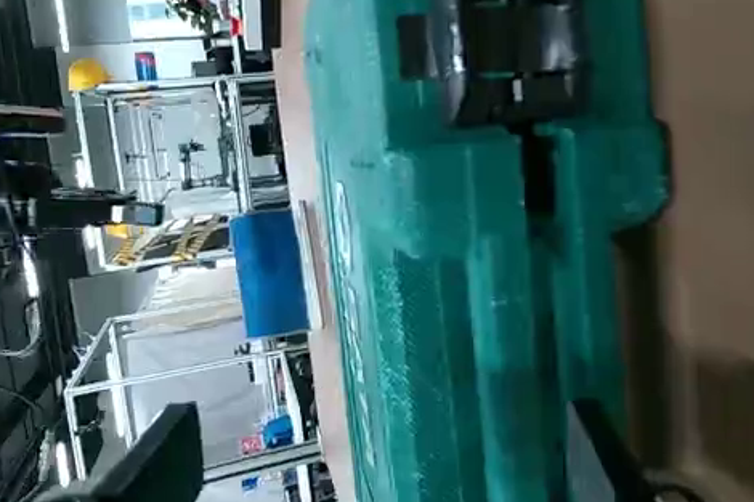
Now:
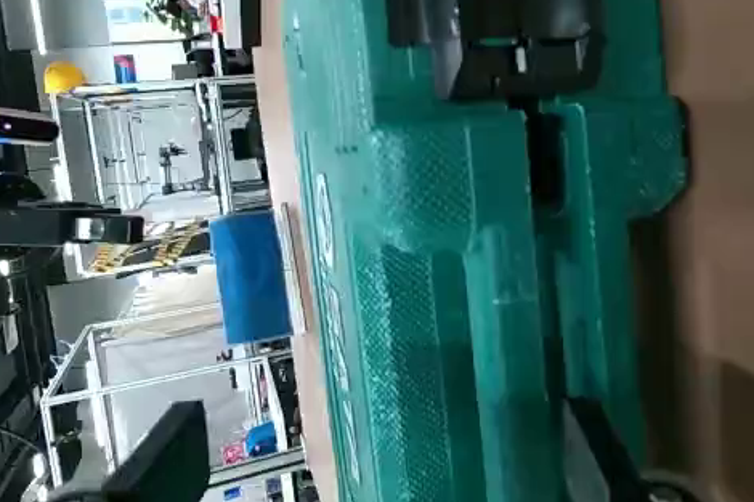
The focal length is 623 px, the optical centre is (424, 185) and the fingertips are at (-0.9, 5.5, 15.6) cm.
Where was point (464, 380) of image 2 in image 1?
[466, 371]
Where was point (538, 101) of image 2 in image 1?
[533, 125]
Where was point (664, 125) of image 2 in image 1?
[647, 146]
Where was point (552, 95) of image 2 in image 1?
[545, 119]
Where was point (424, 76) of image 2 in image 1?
[431, 104]
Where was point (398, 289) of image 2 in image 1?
[409, 290]
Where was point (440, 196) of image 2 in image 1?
[445, 210]
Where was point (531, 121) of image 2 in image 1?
[526, 142]
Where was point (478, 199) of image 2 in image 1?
[478, 212]
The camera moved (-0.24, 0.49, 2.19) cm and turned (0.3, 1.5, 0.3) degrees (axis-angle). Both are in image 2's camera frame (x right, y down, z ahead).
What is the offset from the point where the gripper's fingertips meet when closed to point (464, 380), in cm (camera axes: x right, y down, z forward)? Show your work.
Same point in image 1: (466, 371)
Lens distortion: small, but the shift is too small to rely on once the turn is undone
Depth by eye ≈ 18.1 cm
Right of the camera = (x − centre x) × depth / focal length = (464 − 424) × 18.1 / 623 = 1.2 cm
Down from the camera = (y − centre y) × depth / focal length = (380 − 185) × 18.1 / 623 = 5.7 cm
From the fingertips = (right, down, depth) − fingertips = (1.2, 5.7, 18.1) − (-0.9, 5.5, 15.6) = (2.1, 0.2, 2.5) cm
Between the fingers? no
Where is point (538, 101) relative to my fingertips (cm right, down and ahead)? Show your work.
Same point in image 1: (533, 125)
Lens distortion: small
Without the rotation = (533, 125) rotated by (-0.3, -1.5, -0.3) degrees = (516, 128)
Disparity in y = 128 − 101 = 27 px
Pixels from centre = 128 − 185 = -57 px
Depth = (focal length × move down − pixels from centre × move ahead) / disparity = (623 × 0.49 − (-57) × 2.19) / 27 = (305.27 − (-124.83)) / 27 = 430.1 / 27 = 15.9 cm
Right of the camera = (x − centre x) × depth / focal length = (538 − 424) × 15.9 / 623 = 2.9 cm
Down from the camera = (y − centre y) × depth / focal length = (101 − 185) × 15.9 / 623 = -2.1 cm
From the fingertips = (right, down, depth) − fingertips = (2.9, -2.1, 15.9) − (-0.9, 5.5, 15.6) = (3.8, -7.6, 0.3) cm
Between the fingers? no
